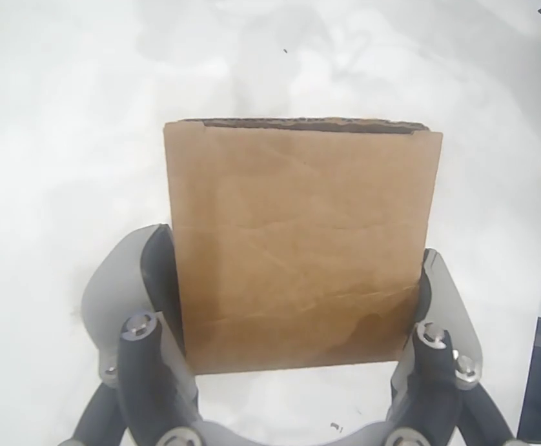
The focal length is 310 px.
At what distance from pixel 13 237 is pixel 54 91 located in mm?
104

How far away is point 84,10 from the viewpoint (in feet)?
0.782

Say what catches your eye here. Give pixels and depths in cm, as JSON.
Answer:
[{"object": "carton", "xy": [297, 245], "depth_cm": 9.2}]

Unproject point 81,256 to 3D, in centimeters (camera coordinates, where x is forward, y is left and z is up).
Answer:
(21.4, 12.7, -2.3)

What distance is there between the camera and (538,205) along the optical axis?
31.4 cm

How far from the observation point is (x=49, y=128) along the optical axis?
0.222 m

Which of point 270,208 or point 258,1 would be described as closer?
point 270,208

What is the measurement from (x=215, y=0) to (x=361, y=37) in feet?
0.432

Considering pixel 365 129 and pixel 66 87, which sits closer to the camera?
pixel 365 129

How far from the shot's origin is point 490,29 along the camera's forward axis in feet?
1.091

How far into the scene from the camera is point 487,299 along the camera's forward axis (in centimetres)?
28.3

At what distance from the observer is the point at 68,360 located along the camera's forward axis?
0.203 meters

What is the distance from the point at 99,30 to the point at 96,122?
0.071 m

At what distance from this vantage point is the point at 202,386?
8.55 inches

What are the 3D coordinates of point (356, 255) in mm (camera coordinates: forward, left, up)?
(94, -27, -10)

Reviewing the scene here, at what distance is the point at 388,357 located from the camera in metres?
0.105

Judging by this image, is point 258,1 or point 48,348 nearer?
point 48,348

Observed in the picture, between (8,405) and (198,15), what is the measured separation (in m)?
0.308
